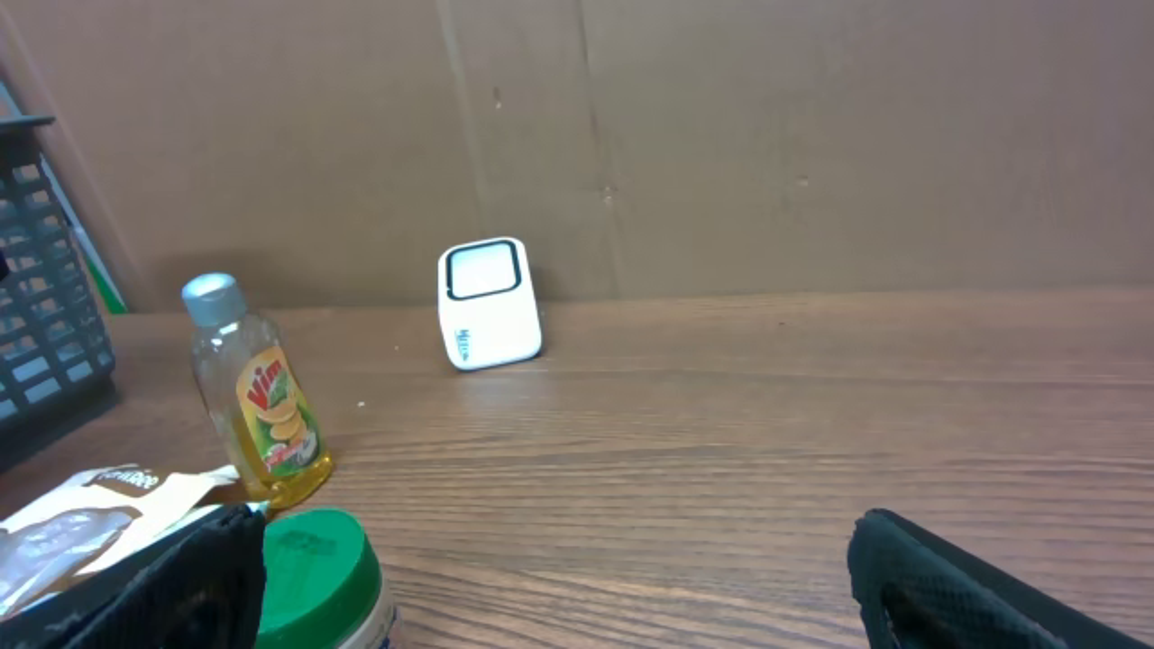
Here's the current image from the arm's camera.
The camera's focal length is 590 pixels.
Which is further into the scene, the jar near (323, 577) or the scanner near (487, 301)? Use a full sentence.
Of the jar near (323, 577) and the scanner near (487, 301), the camera is farther from the scanner.
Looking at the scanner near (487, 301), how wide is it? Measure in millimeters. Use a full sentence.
The width of the scanner near (487, 301) is 89 mm.
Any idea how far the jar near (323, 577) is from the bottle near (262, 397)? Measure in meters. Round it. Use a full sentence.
The estimated distance from the bottle near (262, 397) to the jar near (323, 577) is 0.19 m.
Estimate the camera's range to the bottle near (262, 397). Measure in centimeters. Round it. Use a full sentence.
The depth of the bottle near (262, 397) is 38 cm.
